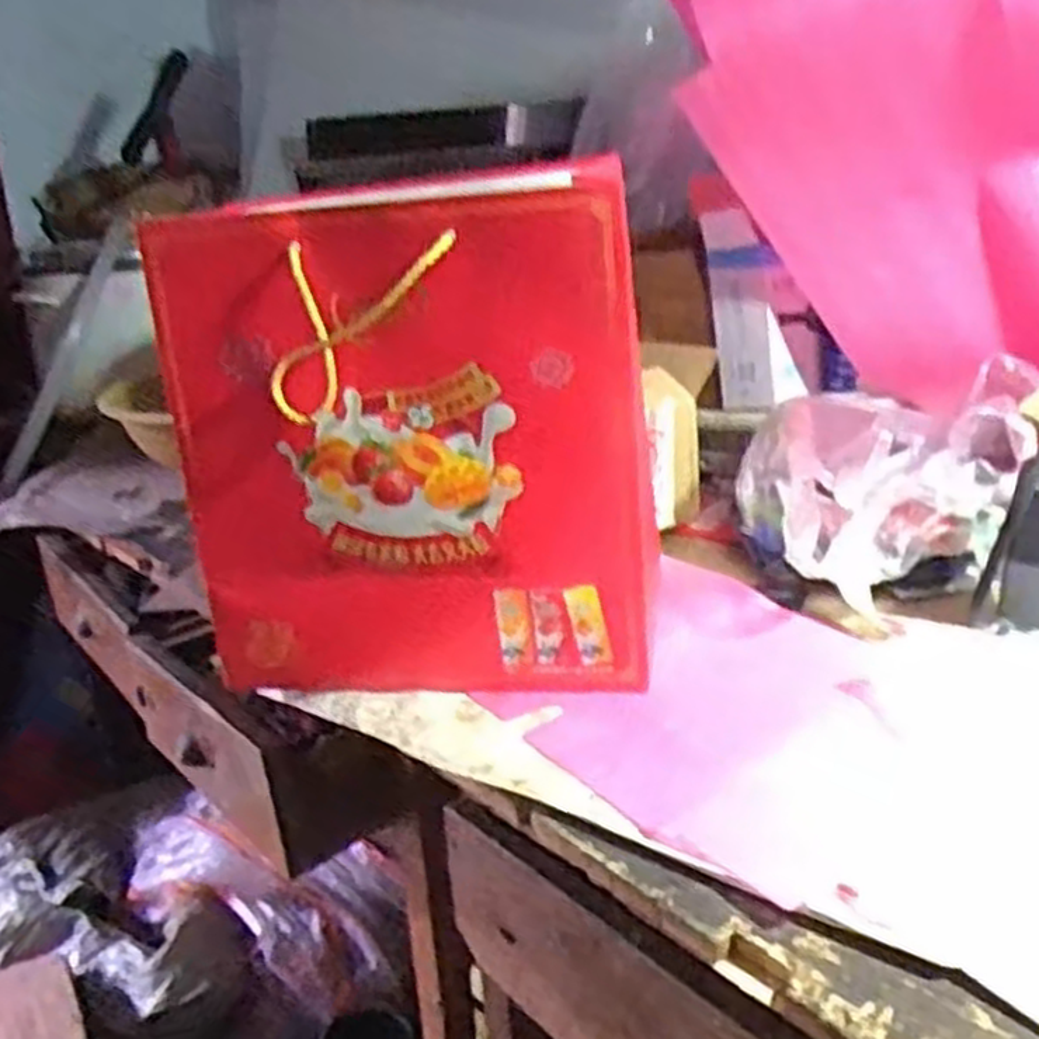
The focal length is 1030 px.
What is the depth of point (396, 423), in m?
0.646
